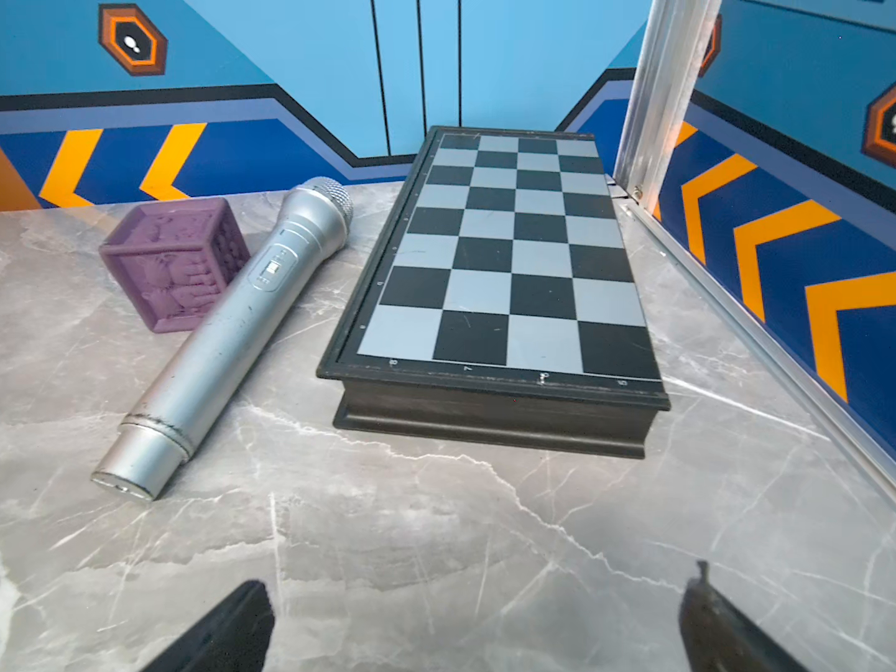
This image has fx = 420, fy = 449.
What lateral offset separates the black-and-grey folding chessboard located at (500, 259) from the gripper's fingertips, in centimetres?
1.5 to the right

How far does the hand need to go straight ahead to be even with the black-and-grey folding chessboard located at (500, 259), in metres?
0.195

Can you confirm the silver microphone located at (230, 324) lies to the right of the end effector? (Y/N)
N

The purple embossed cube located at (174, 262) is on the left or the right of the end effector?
left

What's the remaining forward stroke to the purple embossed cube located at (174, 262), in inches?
6.8

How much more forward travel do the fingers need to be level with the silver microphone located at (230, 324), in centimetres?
14.5

